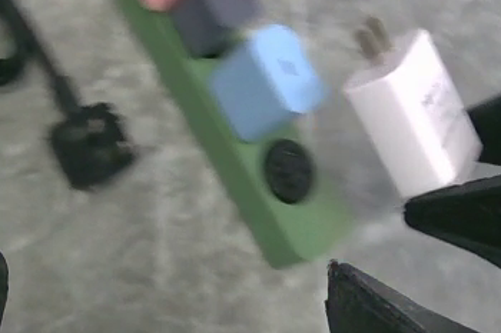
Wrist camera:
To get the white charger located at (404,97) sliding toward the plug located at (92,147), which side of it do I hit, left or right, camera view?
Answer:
right
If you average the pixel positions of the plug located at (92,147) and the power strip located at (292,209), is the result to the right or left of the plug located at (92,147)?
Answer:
right
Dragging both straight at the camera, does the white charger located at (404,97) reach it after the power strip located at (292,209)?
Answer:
no
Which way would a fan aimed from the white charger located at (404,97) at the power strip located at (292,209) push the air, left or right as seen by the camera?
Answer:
left
